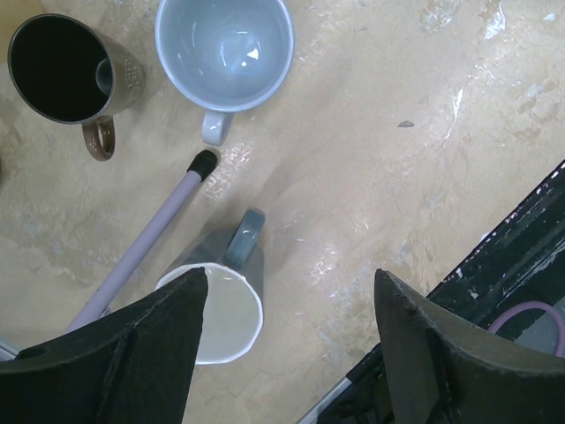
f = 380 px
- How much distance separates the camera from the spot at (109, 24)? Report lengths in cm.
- Approximately 32.8cm.
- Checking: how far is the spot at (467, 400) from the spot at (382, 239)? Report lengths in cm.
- Approximately 31.9cm.
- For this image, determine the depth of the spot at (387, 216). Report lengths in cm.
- Approximately 36.6cm.
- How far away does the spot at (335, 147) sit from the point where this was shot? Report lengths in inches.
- Approximately 13.8in.
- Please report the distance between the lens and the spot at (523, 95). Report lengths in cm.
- Approximately 32.9cm.
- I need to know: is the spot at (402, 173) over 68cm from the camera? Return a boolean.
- False
